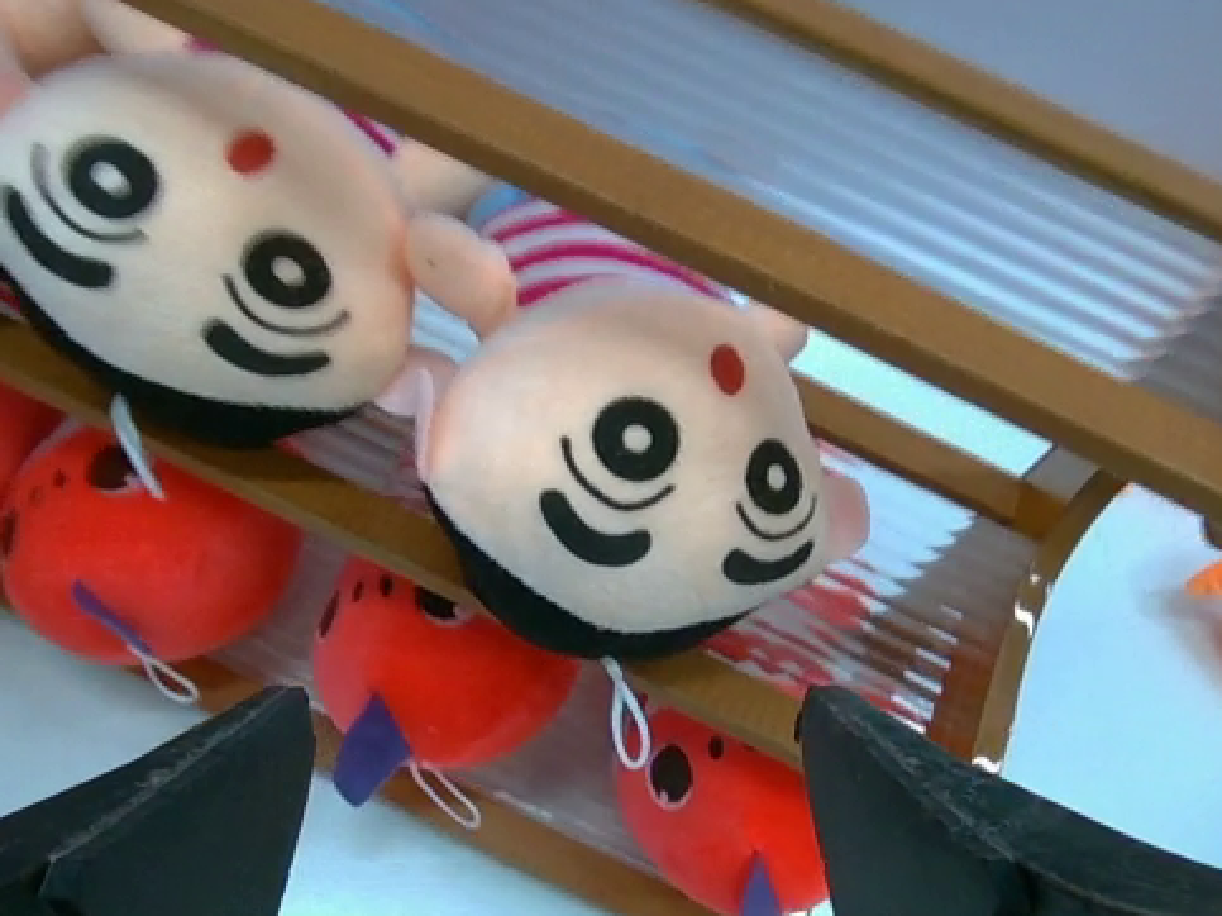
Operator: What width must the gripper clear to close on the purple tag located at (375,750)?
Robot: 29 millimetres.
